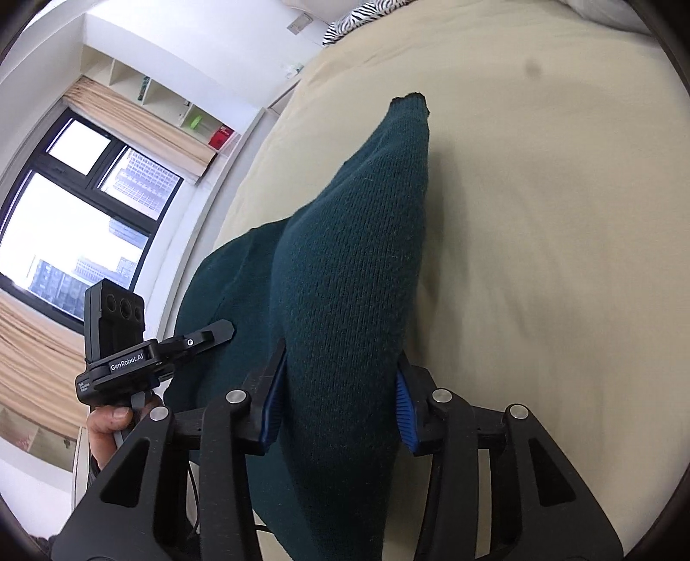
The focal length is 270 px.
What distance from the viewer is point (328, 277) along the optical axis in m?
0.101

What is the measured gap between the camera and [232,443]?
2.23 inches

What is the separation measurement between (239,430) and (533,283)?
135 millimetres

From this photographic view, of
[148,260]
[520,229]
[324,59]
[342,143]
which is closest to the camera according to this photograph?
[520,229]

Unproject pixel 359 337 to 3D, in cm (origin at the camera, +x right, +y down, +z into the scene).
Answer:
(0.8, 2.1, 9.4)

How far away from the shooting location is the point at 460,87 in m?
0.191

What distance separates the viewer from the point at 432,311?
13.8 cm

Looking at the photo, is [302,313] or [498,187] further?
[498,187]

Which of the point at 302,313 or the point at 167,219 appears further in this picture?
the point at 167,219

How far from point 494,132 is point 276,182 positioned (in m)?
0.314

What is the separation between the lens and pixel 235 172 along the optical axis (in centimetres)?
133.5

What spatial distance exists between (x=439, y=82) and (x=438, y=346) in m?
0.268

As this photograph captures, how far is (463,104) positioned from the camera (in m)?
0.180

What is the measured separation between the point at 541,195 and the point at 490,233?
4.1 cm

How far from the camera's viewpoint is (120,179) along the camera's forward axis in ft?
5.135

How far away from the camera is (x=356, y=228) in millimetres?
104

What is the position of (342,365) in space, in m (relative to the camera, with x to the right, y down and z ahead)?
(0.002, 0.031, 0.093)

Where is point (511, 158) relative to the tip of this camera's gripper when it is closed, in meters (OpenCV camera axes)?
(0.110, -0.114, 0.004)

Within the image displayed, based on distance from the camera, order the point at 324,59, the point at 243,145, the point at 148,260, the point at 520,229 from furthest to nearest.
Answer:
the point at 148,260, the point at 243,145, the point at 324,59, the point at 520,229

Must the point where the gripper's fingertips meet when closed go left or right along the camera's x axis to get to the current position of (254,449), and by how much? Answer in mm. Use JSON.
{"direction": "left", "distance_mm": 25}

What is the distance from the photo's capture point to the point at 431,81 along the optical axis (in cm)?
22.6

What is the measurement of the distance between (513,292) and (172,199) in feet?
7.994

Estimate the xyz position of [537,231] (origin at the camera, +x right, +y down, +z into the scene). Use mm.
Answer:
(104, -25, 109)

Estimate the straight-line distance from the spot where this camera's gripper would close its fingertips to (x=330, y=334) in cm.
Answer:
3.7

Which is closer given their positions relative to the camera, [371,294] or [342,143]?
[371,294]

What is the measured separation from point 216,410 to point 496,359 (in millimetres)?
115

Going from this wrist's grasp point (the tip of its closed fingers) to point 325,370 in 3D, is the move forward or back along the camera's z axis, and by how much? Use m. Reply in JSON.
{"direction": "back", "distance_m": 0.036}
